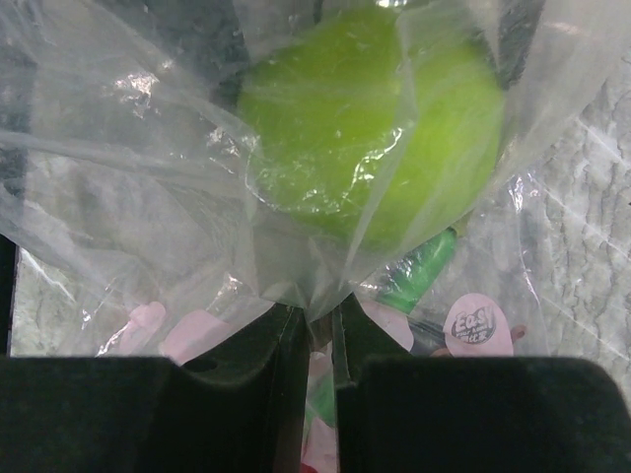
1. For pixel [565, 181] and pixel [271, 376], how much farther from the camera is the first (mm)? Tell me briefly.
by 100 millimeters
2. From the camera, how far is pixel [116, 247] (mm)? Tell me briefly.
Maybe 191 millimeters.
3. From where this photo was taken, how far away is pixel [571, 126] (mm)? Tell me briefly.
About 166 millimeters.
4. What is the depth value of pixel [142, 167] (mm)? Tell me briefly.
Around 183 millimeters.
5. Find the distance between pixel [203, 204] and the camera. (Unit: mm) Tell me briefly.
Somewhere near 183 millimeters.
